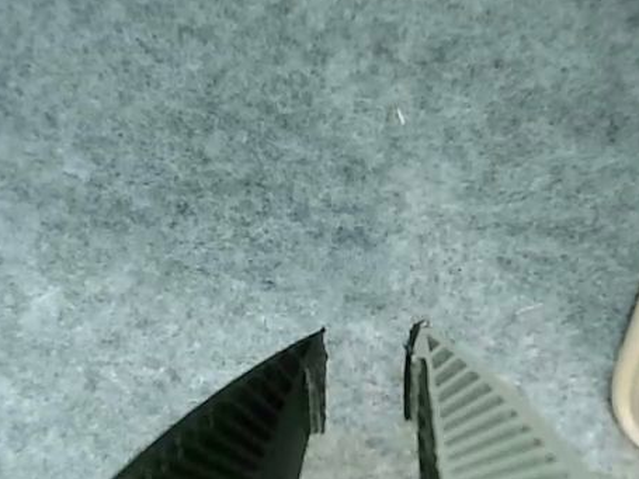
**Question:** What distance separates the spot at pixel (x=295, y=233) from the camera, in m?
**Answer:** 0.130

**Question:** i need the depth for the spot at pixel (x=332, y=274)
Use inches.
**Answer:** 5.2

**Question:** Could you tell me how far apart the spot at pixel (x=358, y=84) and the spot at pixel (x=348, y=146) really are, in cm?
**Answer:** 1.2

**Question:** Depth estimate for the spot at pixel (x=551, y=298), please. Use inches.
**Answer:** 5.1

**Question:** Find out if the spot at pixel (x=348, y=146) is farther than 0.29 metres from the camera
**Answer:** no

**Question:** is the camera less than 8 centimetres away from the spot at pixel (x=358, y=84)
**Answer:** no

